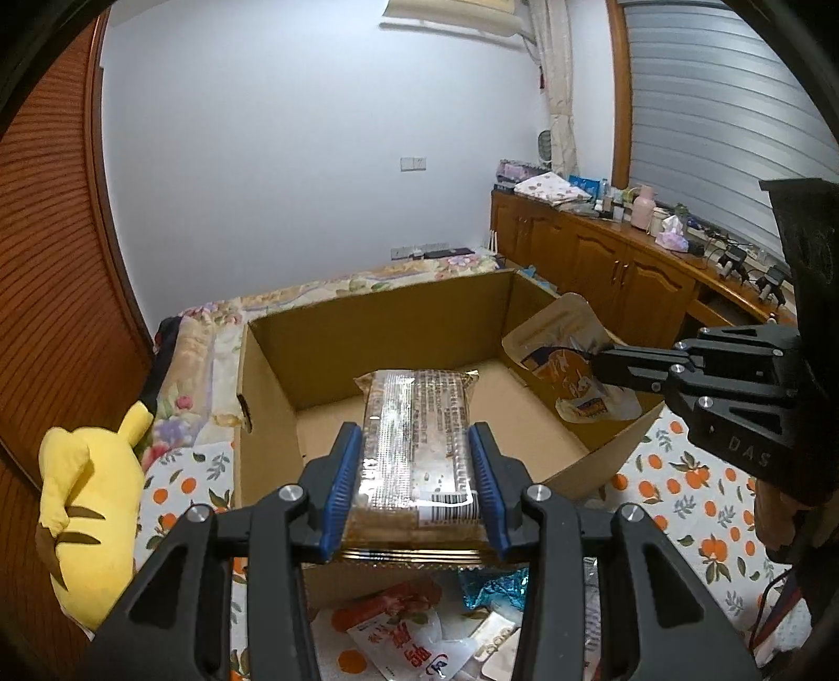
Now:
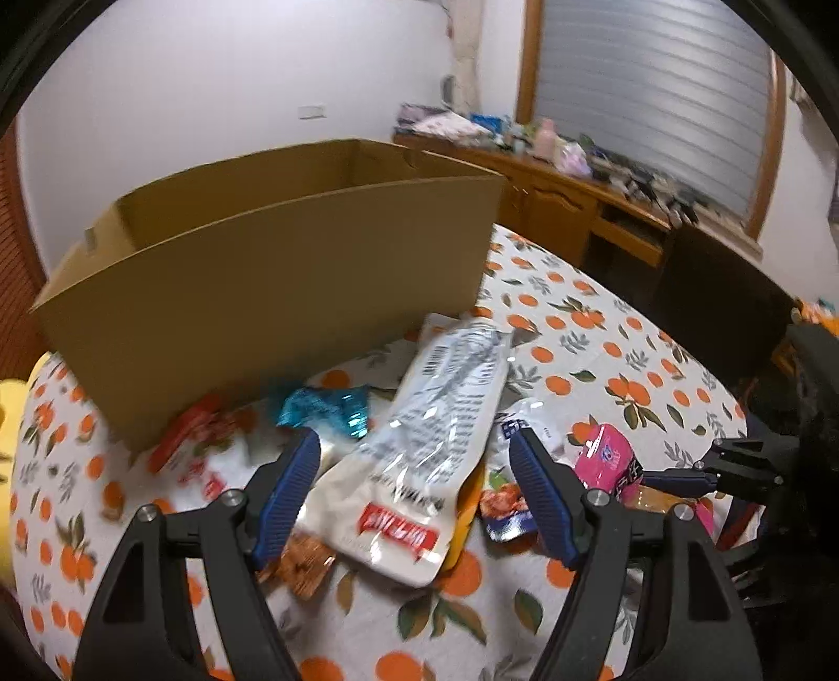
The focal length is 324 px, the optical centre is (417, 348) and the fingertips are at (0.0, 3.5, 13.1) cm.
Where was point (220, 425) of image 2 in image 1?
[414, 603]
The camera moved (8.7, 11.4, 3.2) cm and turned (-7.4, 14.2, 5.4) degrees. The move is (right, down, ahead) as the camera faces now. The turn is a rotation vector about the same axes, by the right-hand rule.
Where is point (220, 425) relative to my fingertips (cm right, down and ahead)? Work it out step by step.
Same point in image 1: (414, 603)
Lens distortion: too large to triangulate
Estimated depth: about 16.8 cm
Right of the camera: about -12.1 cm
Down from the camera: about 4.8 cm
Offset = (right, down, depth) - fingertips = (-12.1, 4.8, 16.8) - (0.0, 3.5, 13.1) = (-12.1, 1.3, 3.7) cm
Between the fingers? no
